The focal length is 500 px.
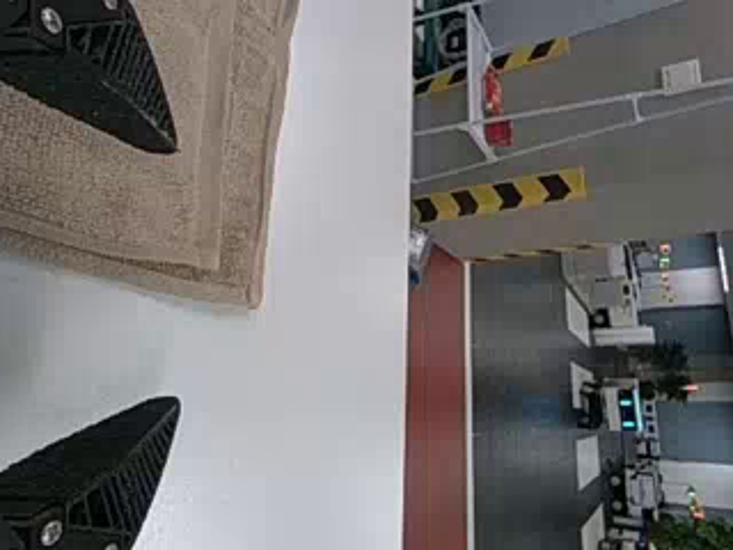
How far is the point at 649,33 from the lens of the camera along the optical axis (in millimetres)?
1918

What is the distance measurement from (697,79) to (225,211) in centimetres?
210.3

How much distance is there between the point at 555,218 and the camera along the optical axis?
222.7cm

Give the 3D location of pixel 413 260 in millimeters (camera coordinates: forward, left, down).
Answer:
(2117, -200, -64)

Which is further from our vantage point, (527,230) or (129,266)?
(527,230)

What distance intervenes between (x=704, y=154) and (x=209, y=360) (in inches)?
78.25

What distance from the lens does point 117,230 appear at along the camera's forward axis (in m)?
0.205

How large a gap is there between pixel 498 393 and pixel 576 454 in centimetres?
304.7

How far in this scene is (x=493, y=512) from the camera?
3.070m

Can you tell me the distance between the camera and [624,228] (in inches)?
90.99

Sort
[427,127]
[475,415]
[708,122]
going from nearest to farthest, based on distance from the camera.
1. [708,122]
2. [427,127]
3. [475,415]

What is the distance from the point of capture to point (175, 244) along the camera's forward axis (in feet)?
0.746

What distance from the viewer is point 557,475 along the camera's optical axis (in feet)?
15.653

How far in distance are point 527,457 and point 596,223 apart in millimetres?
2359

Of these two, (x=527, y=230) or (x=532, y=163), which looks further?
(x=527, y=230)

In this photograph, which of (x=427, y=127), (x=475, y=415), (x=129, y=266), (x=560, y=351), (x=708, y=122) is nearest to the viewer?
(x=129, y=266)

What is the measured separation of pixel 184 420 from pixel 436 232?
228.9 cm

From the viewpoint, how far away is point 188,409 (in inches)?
9.05

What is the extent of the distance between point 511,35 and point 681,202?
1.046 m

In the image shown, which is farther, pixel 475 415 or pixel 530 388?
pixel 530 388

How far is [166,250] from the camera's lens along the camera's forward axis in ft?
0.731

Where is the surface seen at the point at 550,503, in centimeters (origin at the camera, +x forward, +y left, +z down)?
(438.9, -164.4, 203.2)

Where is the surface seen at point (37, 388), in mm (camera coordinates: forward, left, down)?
(177, 117, 40)
